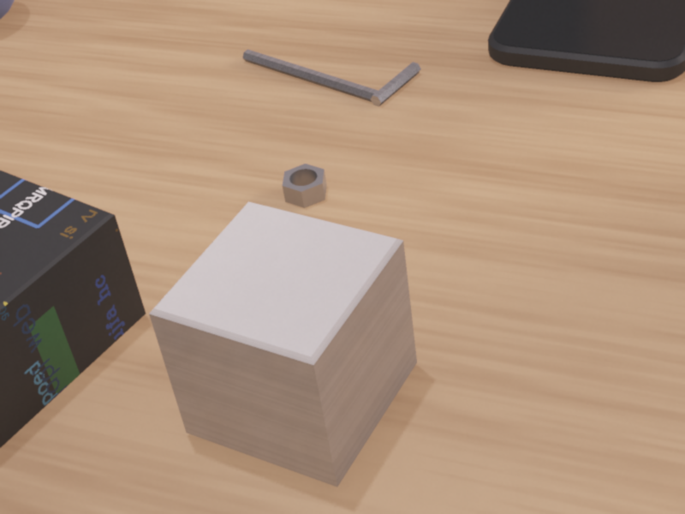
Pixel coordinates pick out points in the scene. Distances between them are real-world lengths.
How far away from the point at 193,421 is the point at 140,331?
0.048 metres

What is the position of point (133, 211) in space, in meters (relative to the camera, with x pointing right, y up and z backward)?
(-0.068, 0.015, -0.376)

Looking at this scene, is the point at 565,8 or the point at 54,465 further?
the point at 565,8

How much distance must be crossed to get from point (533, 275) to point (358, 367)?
0.078m

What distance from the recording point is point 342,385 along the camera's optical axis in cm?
27.0

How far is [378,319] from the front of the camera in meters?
0.279

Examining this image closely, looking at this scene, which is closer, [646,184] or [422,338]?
[422,338]

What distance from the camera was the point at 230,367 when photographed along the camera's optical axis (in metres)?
0.270

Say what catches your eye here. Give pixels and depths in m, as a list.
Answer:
- nut (304, 185): 0.375 m

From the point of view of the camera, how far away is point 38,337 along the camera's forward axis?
30.3 cm

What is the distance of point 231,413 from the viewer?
0.927ft

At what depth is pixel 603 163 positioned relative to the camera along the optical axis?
36.6cm

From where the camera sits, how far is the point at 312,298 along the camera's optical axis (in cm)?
26.8

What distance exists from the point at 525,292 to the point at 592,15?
0.456 ft

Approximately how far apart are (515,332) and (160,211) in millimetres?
126

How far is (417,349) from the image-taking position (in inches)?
12.35

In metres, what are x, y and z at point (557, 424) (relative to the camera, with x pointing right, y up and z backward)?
(0.053, -0.041, -0.289)

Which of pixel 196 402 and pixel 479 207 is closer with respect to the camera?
pixel 196 402
